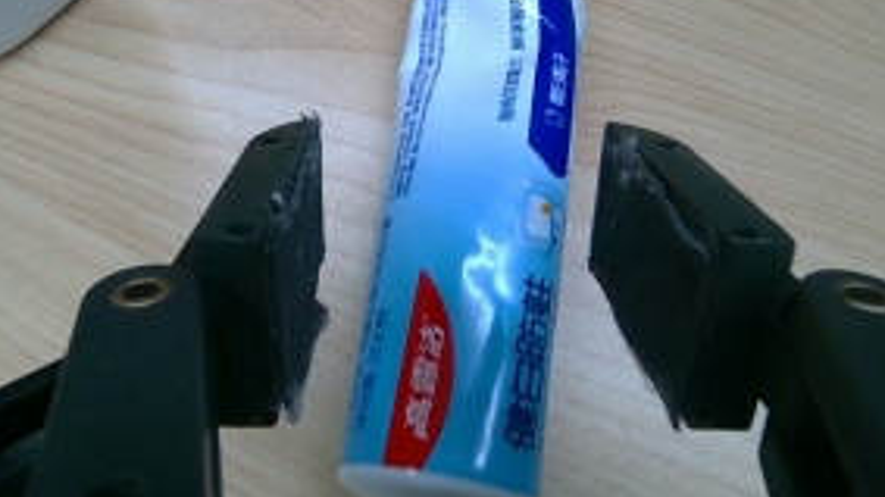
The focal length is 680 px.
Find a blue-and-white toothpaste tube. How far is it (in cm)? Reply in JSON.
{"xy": [445, 426], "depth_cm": 11.8}
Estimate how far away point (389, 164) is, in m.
0.165
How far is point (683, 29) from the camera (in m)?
0.211
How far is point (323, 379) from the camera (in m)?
0.155
